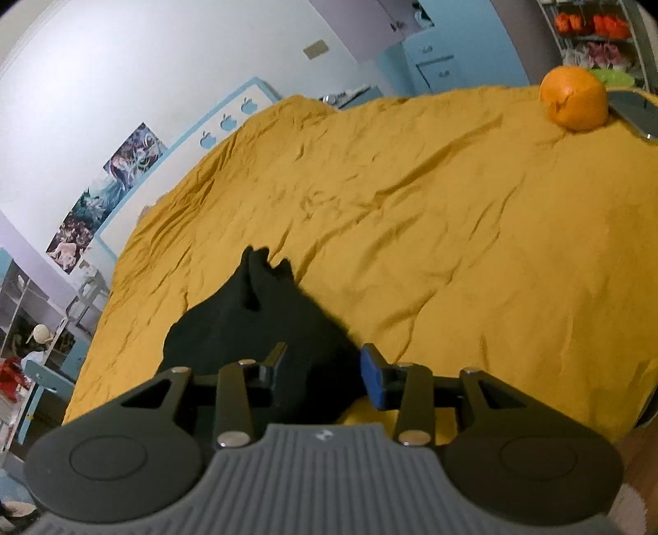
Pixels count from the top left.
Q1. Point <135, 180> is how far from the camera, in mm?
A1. 1732 mm.

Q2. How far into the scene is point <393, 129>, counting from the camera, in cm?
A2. 56 cm.

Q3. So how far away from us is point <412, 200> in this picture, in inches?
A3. 14 in.

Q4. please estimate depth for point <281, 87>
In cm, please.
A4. 176 cm.

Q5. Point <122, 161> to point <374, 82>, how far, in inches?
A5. 73 in.

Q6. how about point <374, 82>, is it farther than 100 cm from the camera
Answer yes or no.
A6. Yes.

